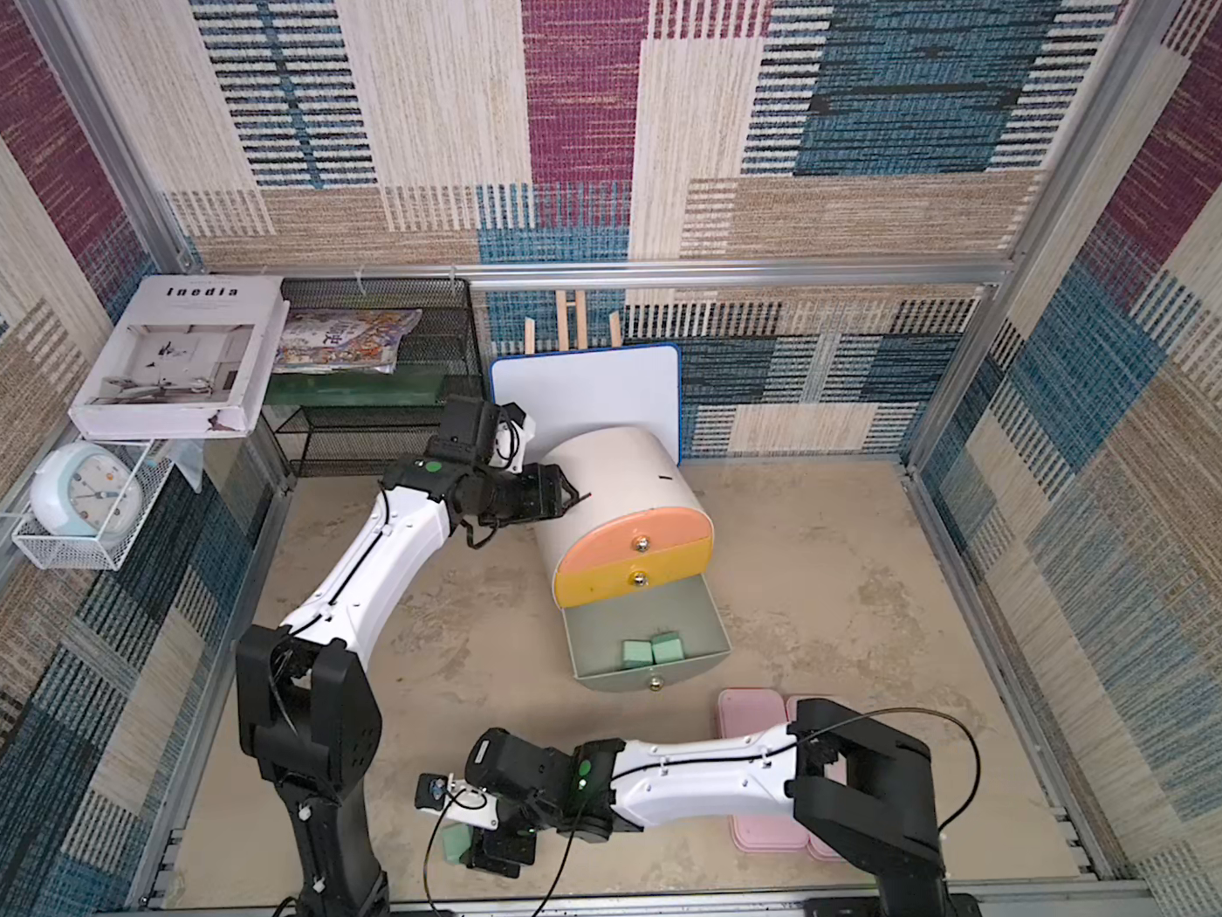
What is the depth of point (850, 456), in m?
1.271
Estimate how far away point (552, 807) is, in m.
0.632
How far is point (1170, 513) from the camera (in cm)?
73.5
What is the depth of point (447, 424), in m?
0.694
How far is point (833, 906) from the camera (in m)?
0.767
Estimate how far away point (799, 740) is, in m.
0.501
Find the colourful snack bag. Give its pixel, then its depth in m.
(352, 340), 0.855 m
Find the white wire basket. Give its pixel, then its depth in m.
(91, 499), 0.666 m
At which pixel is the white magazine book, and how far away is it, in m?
(188, 356), 0.764 m
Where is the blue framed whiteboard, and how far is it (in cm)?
(638, 388), 106.9 cm
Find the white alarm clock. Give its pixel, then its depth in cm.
(78, 488), 65.8 cm
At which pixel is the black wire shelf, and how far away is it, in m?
(367, 372), 0.829 m
